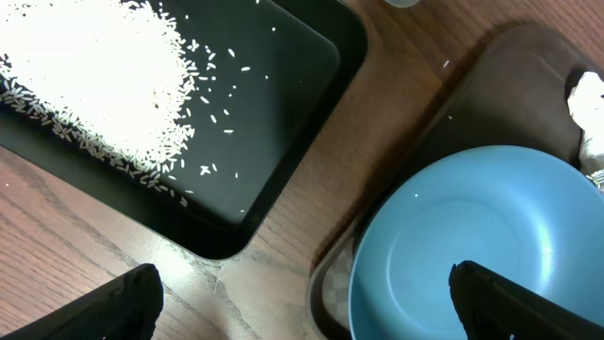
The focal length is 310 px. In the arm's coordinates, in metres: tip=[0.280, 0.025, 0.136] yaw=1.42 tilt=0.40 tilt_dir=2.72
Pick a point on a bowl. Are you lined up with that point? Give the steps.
Bowl: at (472, 246)
Spot straight below the gripper: (282, 200)
Error right in the picture ≈ 0.158 m
Error up in the picture ≈ -0.040 m
Picture right, in the arm's axes = (cos(yaw), sin(yaw)) = (cos(1.42), sin(1.42)) = (0.150, 0.989)
Picture up, in the arm's axes = (-sin(yaw), cos(yaw)) = (-0.989, 0.150)
Move = error right * picture right + error up * picture up = 0.158 * (0.150, 0.989) + (-0.040) * (-0.989, 0.150) = (0.063, 0.150) m
Goal = tip + move = (0.280, 0.025) + (0.063, 0.150) = (0.343, 0.175) m
Distance to move = sqrt(0.063^2 + 0.150^2) = 0.163 m
Lined up (within 0.02 m)? 0.163 >= 0.02, so no
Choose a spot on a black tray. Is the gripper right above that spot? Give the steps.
Black tray: at (282, 123)
Spot straight below the gripper: (282, 200)
Error right in the picture ≈ 0.000 m
Error up in the picture ≈ 0.060 m
Picture right, in the arm's axes = (cos(yaw), sin(yaw)) = (cos(1.42), sin(1.42)) = (0.150, 0.989)
Picture up, in the arm's axes = (-sin(yaw), cos(yaw)) = (-0.989, 0.150)
Move = error right * picture right + error up * picture up = 0.000 * (0.150, 0.989) + 0.060 * (-0.989, 0.150) = (-0.059, 0.009) m
Goal = tip + move = (0.280, 0.025) + (-0.059, 0.009) = (0.221, 0.034) m
Distance to move = sqrt((-0.059)^2 + 0.009^2) = 0.060 m
Lined up (within 0.02 m)? 0.060 >= 0.02, so no
